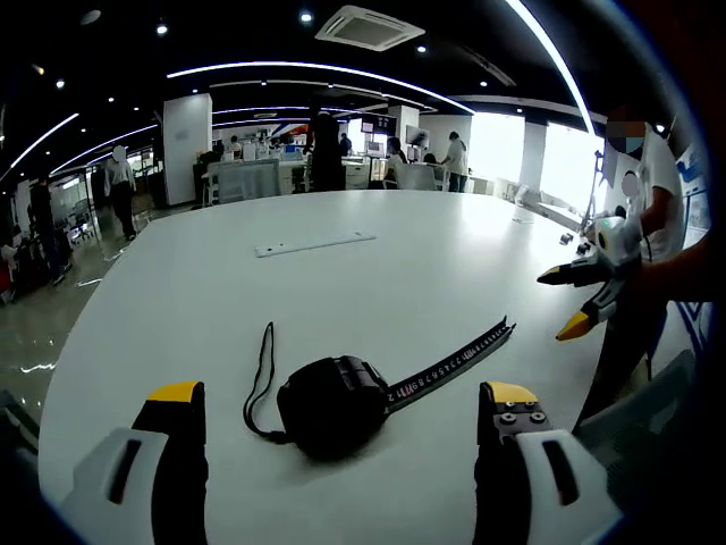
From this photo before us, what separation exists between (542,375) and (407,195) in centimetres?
109.9

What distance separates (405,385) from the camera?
22.4 centimetres

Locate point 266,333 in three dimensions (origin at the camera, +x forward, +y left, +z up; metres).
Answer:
(0.284, 0.109, -0.072)

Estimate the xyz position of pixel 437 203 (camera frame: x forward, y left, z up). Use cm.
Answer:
(106.8, -41.3, 35.1)

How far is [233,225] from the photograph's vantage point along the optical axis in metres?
0.649

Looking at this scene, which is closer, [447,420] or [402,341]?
[447,420]

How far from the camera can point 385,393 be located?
166 millimetres

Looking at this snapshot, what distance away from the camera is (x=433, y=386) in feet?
0.750

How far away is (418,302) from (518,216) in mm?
1254

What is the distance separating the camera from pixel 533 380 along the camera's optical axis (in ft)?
0.729

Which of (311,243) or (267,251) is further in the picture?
(311,243)

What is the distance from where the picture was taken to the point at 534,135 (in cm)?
343.9

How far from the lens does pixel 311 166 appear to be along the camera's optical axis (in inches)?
109.62

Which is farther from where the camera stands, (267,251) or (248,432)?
(267,251)

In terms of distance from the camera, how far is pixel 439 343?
0.954 feet

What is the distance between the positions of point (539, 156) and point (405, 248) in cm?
563.0

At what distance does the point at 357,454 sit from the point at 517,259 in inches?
25.28
